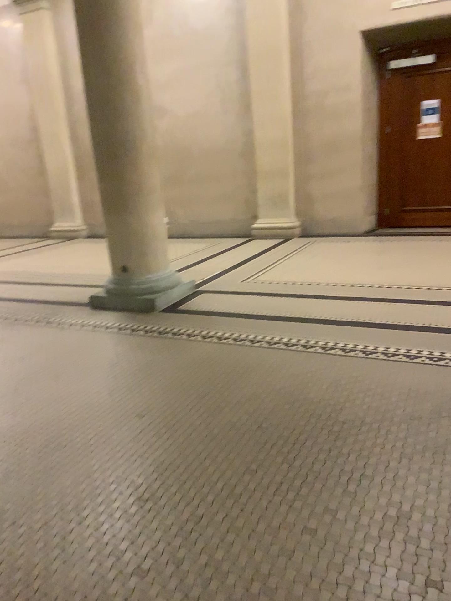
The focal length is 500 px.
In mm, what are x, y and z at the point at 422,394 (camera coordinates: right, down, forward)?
(995, 504, 2510)

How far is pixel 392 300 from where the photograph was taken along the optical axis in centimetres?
399

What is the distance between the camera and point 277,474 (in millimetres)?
1978

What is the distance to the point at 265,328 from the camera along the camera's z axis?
3.68 meters

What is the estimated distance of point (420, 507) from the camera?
68.3 inches

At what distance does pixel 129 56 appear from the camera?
401 centimetres

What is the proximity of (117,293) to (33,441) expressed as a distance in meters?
2.15

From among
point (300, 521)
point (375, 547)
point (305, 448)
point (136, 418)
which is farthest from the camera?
point (136, 418)

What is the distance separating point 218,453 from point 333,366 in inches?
42.7

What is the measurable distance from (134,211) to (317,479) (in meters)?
3.08

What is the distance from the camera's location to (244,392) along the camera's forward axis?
273 cm

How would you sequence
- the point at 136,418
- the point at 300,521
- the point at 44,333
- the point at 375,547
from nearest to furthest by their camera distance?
the point at 375,547
the point at 300,521
the point at 136,418
the point at 44,333

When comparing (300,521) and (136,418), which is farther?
(136,418)

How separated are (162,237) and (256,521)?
3.21m

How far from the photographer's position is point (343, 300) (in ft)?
13.5

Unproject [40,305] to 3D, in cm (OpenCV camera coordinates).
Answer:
(-172, 11, 465)

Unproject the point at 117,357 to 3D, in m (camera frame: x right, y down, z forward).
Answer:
(-0.72, 0.42, 3.37)

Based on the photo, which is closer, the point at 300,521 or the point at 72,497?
the point at 300,521

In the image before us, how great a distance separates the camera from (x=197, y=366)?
3135 millimetres

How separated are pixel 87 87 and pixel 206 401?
2837mm

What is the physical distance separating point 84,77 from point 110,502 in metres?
3.39

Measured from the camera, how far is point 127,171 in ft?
13.9

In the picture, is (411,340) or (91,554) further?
(411,340)
